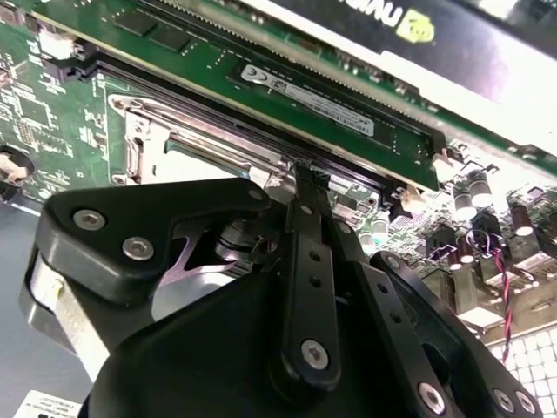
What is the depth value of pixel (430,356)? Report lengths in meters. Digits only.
0.09

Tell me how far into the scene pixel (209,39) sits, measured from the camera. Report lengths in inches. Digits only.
5

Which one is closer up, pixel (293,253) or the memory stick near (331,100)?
pixel (293,253)

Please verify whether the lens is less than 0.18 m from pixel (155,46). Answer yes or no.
yes

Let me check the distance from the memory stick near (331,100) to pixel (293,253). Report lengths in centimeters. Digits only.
6

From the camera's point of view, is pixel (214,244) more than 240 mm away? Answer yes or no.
no

